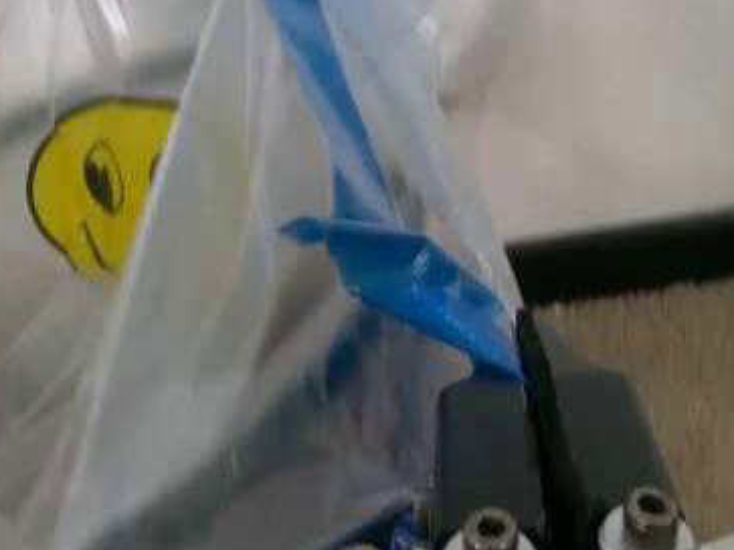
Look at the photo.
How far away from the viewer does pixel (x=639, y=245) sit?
I'd estimate 20.0 in.
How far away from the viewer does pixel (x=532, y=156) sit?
I'd estimate 19.5 in.
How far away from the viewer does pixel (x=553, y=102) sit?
I'd estimate 18.7 in.
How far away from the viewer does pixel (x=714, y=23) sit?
I'd estimate 16.9 in.
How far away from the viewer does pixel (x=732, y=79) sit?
I'd estimate 17.4 in.
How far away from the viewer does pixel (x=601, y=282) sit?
I'd estimate 20.8 in.
